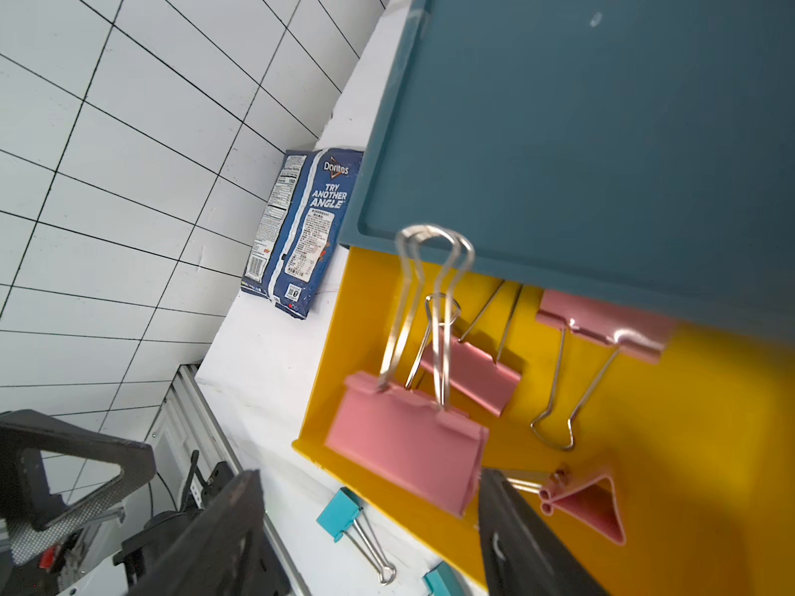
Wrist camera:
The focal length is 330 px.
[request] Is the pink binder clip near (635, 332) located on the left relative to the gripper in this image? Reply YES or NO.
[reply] NO
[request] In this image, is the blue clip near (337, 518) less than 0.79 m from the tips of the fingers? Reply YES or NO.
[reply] YES
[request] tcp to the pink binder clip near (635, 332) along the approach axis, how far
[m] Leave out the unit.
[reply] 0.06
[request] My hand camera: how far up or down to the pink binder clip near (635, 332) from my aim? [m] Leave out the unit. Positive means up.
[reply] 0.01
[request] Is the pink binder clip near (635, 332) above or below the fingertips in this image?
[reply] above
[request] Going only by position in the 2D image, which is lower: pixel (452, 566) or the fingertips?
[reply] pixel (452, 566)
